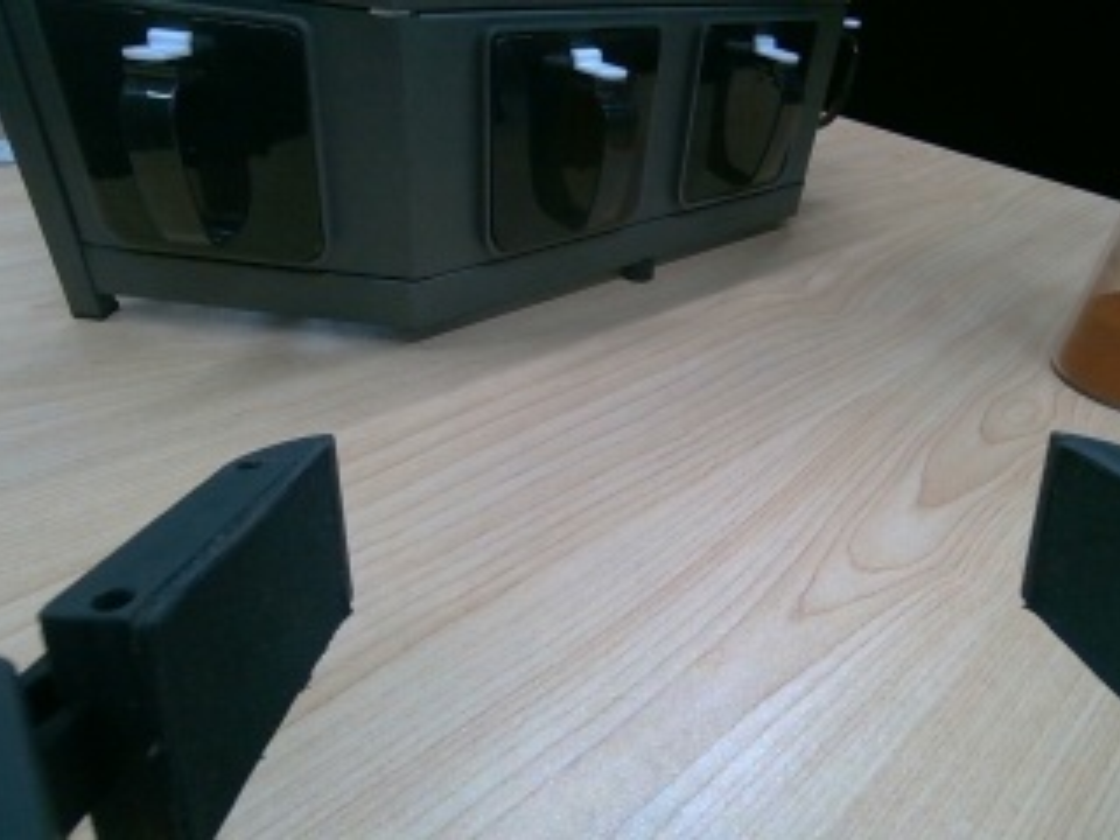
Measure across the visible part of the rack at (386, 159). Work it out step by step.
True size: about 36.9 cm
Edges: (19, 168), (806, 168)
Apparent size = 806 - 19 = 787 px
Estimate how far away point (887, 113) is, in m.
0.936
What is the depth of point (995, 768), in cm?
17.8
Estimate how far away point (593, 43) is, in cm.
28.4
